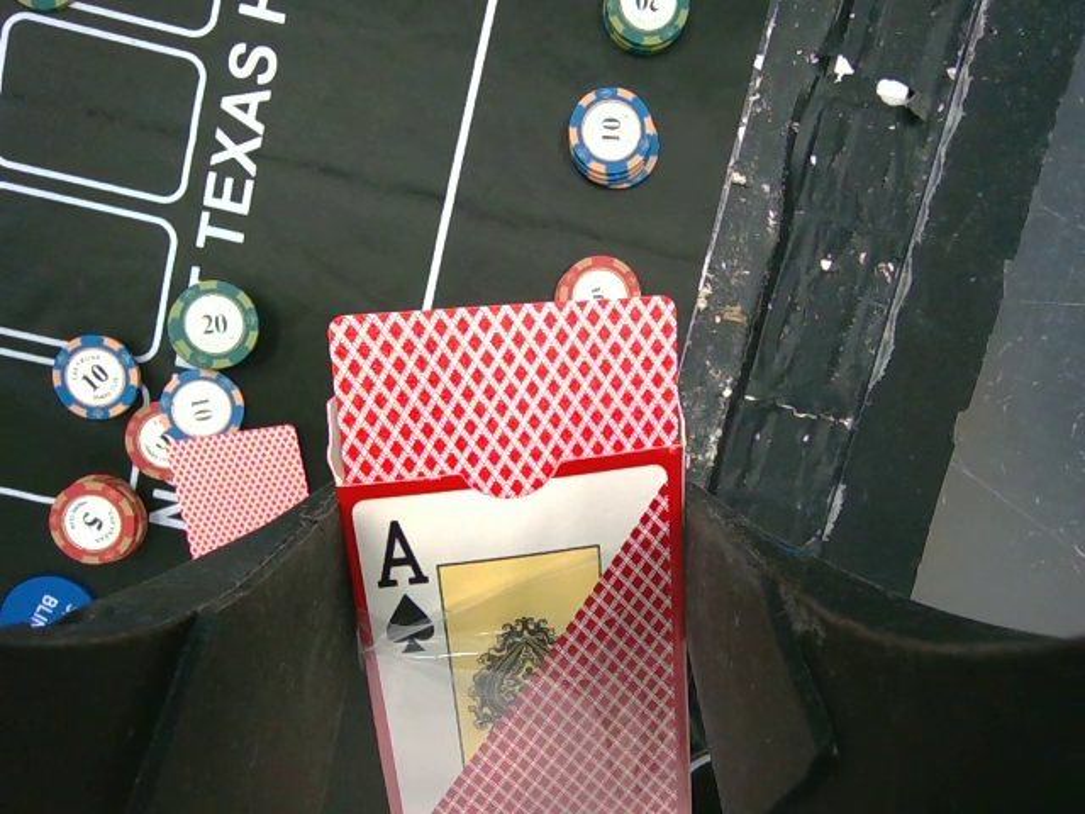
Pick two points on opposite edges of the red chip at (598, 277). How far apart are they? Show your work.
True size ≈ 3.6 cm
Endpoints: (560, 280), (635, 275)
Size in pixels = sqrt((635 - 560)^2 + (280 - 275)^2) = 75 px
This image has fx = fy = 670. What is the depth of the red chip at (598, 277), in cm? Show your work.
Depth = focal length * true size / size in pixels = 670 * 3.6 / 75 = 32.2 cm
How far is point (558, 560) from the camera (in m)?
0.127
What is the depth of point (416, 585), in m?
0.125
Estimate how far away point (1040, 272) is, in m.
0.343
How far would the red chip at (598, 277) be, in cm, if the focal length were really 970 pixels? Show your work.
Depth = focal length * true size / size in pixels = 970 * 3.6 / 75 = 46.6 cm
